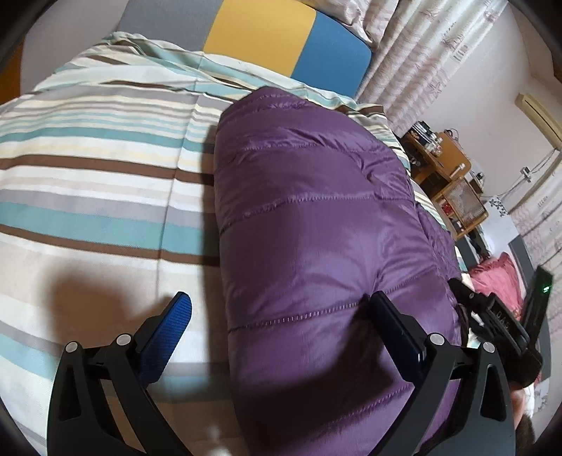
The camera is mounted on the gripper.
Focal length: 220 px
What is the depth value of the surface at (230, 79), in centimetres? 61.2 centimetres
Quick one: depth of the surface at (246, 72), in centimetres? 64.3 centimetres
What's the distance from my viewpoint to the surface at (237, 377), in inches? 3.4 inches
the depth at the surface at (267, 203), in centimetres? 11.7 centimetres
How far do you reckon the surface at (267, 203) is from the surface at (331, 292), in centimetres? 5.7 centimetres
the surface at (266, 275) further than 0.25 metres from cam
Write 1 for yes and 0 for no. 0
